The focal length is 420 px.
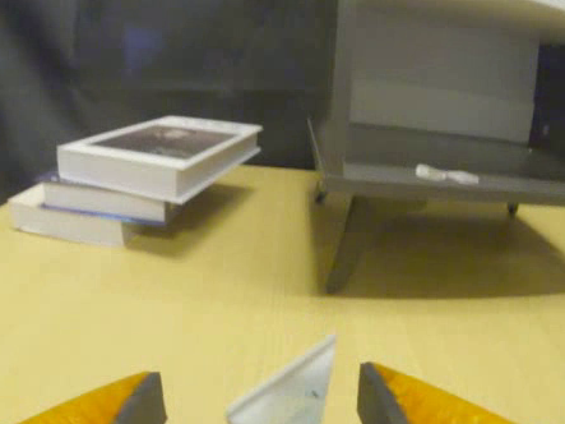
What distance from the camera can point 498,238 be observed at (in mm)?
556

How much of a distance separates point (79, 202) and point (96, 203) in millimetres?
24

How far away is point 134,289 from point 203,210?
0.743 feet

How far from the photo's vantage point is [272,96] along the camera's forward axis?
31.29 inches

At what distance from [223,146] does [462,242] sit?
359 millimetres

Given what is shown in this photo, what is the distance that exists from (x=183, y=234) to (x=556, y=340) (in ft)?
1.523

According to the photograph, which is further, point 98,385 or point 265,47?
point 265,47

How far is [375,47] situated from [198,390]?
1.771ft

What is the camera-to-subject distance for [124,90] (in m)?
0.787

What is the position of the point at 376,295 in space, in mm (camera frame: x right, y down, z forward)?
(99, 99, 410)

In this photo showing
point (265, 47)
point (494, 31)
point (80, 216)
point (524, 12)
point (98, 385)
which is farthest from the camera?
point (265, 47)

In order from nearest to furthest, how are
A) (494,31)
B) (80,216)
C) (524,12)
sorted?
(524,12) < (80,216) < (494,31)

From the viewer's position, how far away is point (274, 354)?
322mm

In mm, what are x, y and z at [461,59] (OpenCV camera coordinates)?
(279, -261, 546)

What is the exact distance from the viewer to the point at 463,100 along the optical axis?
571mm

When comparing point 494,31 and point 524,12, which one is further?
point 494,31

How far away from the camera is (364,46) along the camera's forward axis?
54.2 centimetres

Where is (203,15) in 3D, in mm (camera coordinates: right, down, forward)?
(-158, -451, 731)

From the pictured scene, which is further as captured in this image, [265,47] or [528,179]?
[265,47]

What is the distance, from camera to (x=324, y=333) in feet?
1.150

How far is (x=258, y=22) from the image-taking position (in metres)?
0.734

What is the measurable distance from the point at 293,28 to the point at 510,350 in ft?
2.377

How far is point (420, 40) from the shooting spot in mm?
536
